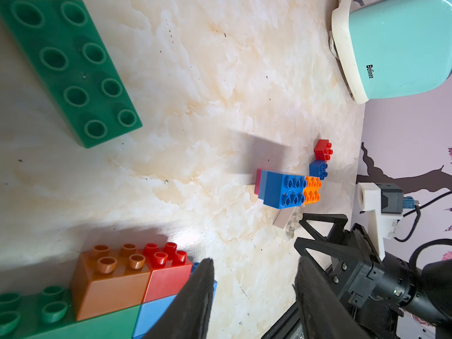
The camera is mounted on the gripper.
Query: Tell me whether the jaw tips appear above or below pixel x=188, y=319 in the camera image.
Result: Above
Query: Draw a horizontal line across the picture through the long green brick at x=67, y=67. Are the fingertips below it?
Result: Yes
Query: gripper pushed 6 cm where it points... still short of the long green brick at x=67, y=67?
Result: No
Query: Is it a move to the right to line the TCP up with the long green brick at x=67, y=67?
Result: No
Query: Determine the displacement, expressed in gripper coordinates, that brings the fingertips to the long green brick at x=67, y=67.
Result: 8.8 cm to the left; 8.5 cm up; 3.7 cm forward
